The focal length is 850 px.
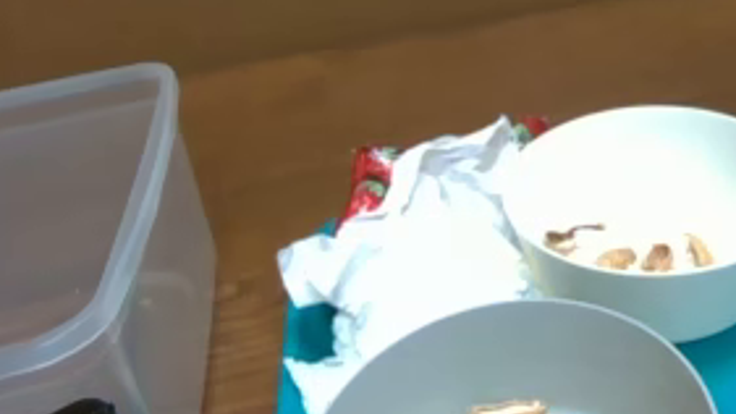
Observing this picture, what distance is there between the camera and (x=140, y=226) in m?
0.291

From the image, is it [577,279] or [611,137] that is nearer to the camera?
[577,279]

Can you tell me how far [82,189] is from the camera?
0.410m

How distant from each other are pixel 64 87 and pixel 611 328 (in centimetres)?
25.7

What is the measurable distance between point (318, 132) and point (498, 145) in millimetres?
184

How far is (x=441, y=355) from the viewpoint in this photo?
0.953ft

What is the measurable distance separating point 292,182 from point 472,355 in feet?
0.701

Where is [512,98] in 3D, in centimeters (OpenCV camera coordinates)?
(8.7, -6.5, 50.4)

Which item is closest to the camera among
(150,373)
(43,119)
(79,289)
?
(150,373)

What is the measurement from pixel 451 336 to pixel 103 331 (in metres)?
0.106

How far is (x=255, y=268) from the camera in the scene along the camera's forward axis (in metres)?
0.423

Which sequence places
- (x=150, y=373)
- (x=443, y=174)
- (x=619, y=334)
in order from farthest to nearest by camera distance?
(x=443, y=174) → (x=150, y=373) → (x=619, y=334)

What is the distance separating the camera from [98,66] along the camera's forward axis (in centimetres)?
64.1

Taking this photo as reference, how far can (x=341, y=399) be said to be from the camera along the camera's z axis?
0.893 feet

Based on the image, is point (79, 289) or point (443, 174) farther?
point (79, 289)

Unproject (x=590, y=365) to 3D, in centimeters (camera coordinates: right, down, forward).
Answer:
(7.4, 5.3, 27.8)

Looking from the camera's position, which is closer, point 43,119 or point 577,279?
point 577,279

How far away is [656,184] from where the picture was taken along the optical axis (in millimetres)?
367

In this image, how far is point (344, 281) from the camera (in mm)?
322

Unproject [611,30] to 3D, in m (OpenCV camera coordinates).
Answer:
(0.165, -0.120, 0.554)

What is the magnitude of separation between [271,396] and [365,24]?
33.4 centimetres

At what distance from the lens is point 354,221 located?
1.108ft

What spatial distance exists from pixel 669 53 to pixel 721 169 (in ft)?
0.603
